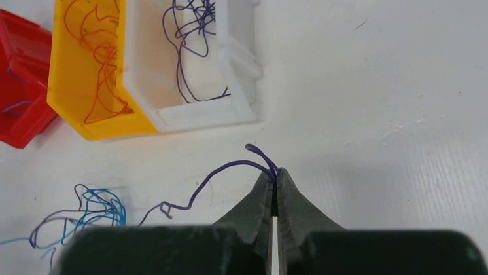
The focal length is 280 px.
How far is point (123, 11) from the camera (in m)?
0.297
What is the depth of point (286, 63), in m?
0.307
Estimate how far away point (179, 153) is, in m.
0.345
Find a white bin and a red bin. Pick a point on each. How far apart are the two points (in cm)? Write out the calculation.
White bin: at (229, 69), depth: about 25.0 cm
Red bin: at (27, 114), depth: about 40.2 cm
Offset in the image plane: about 31.3 cm
Depth offset = 40.2 - 25.0 = 15.2 cm
Total distance = sqrt(offset in the image plane^2 + depth offset^2) = sqrt(31.3^2 + 15.2^2) = 34.8 cm
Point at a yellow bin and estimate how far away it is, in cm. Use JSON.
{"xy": [91, 101], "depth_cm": 36.8}
